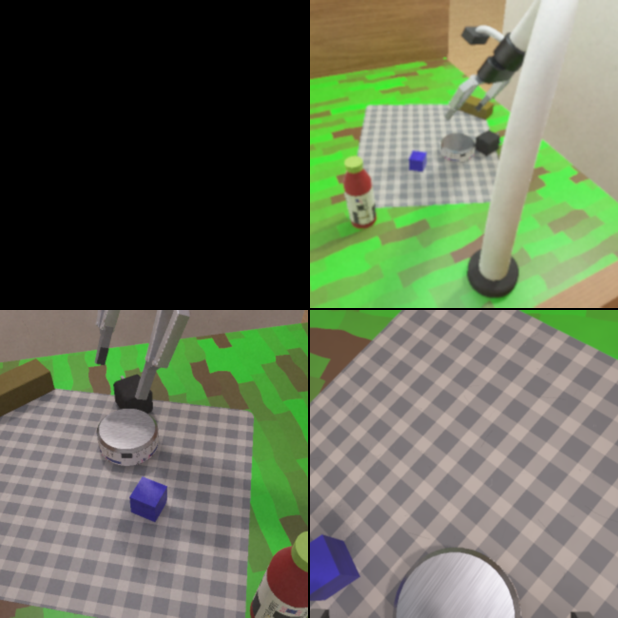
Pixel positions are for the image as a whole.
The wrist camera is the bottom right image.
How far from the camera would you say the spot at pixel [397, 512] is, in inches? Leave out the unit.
11.3
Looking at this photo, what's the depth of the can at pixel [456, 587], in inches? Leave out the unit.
8.9
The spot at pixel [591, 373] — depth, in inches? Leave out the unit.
12.0
